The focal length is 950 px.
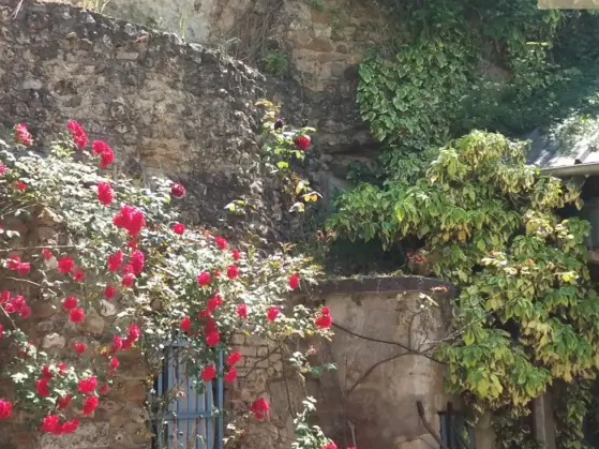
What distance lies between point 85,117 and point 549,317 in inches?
145

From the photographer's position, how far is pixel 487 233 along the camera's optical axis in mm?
7287

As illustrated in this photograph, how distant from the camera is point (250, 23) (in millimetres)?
9248

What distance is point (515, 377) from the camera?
682 cm

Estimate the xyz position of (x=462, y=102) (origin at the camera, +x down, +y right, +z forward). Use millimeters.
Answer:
(-1144, 1508, 9045)

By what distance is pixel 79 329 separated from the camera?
4876 millimetres

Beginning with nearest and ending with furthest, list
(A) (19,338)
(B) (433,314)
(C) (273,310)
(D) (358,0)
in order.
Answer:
(A) (19,338)
(C) (273,310)
(B) (433,314)
(D) (358,0)

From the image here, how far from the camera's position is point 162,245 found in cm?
546

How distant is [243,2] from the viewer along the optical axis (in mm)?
9421

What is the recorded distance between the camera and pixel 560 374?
23.5 feet

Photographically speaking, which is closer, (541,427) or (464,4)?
(541,427)

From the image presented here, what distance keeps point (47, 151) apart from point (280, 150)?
2.20 meters

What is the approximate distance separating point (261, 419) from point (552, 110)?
14.6ft

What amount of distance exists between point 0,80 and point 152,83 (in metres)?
1.21

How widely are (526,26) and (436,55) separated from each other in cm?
108

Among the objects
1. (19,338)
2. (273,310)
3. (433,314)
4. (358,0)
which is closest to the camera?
(19,338)

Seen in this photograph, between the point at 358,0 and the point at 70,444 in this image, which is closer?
the point at 70,444

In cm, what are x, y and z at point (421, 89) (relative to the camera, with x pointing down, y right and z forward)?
(-127, 114, 906)

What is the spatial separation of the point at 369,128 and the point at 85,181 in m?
4.23

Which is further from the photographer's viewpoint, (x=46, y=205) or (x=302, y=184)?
(x=302, y=184)

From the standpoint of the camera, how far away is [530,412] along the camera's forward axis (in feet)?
24.5

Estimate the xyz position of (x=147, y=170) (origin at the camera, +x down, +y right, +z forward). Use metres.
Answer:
(-0.36, -1.04, 6.40)

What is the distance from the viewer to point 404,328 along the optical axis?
671 centimetres
